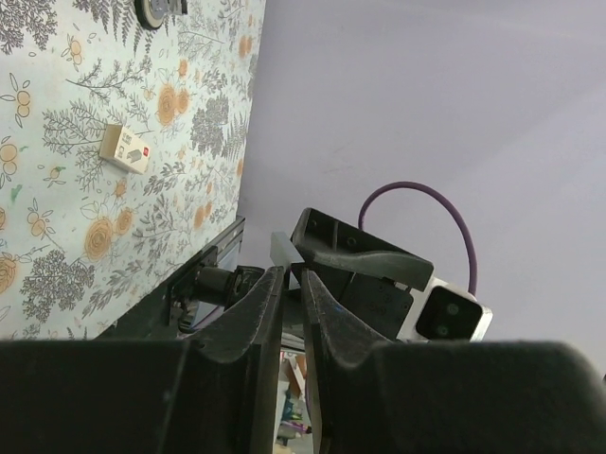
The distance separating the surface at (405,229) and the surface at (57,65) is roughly 28.7 in.
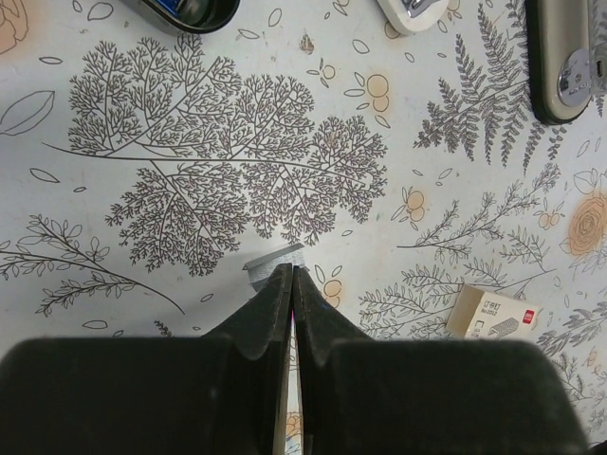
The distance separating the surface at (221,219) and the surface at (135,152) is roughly 1.6 in.
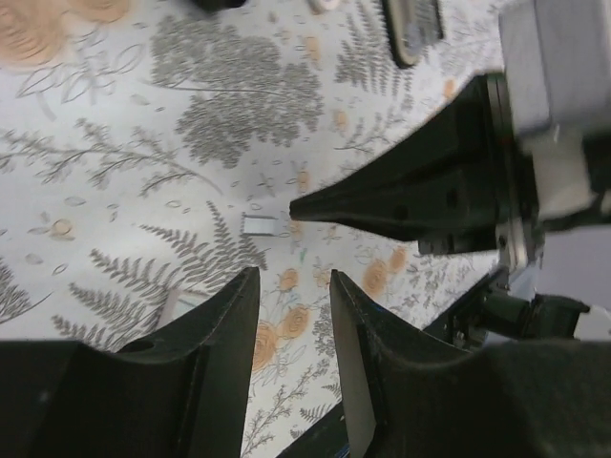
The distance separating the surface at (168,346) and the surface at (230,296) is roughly 1.5 in.
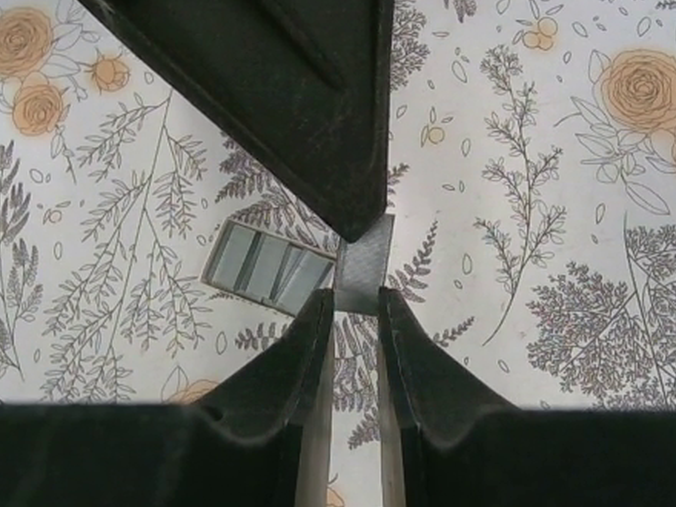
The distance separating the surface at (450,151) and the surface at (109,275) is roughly 6.4 in.
